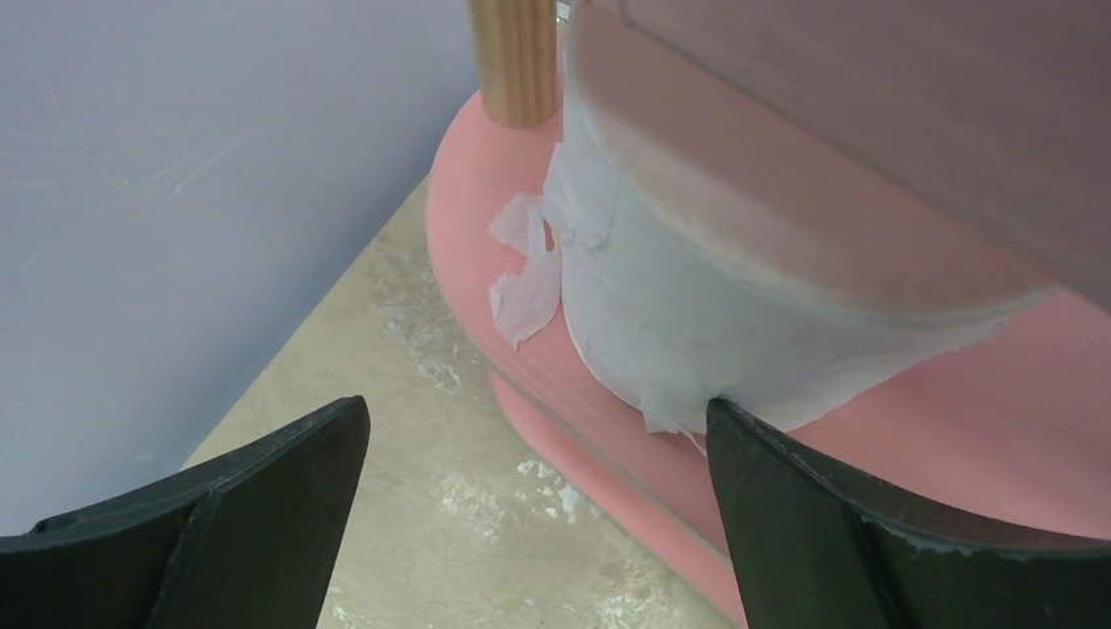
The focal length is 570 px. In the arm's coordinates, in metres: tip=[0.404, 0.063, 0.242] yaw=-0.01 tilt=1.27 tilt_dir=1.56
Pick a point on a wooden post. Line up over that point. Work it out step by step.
Wooden post: pixel (511, 71)
Going straight down, the gripper lands at: (546, 506)
Gap right in the image ≈ -0.011 m
Gap up in the image ≈ 0.121 m
Image right, in the arm's axes = (cos(yaw), sin(yaw)) = (cos(-0.01), sin(-0.01)) = (1.000, -0.010)
Image up, in the arm's axes = (-sin(yaw), cos(yaw)) = (0.010, 1.000)
Move = gap right · image right + gap up · image up = -0.011 · (1.000, -0.010) + 0.121 · (0.010, 1.000) = (-0.010, 0.121) m
New position = tip + move = (0.404, 0.063) + (-0.010, 0.121) = (0.394, 0.184) m
Length of the move = √((-0.010)² + 0.121²) = 0.121 m
Lined up before moving (within 0.02 m)? 0.121 ≥ 0.02, so no
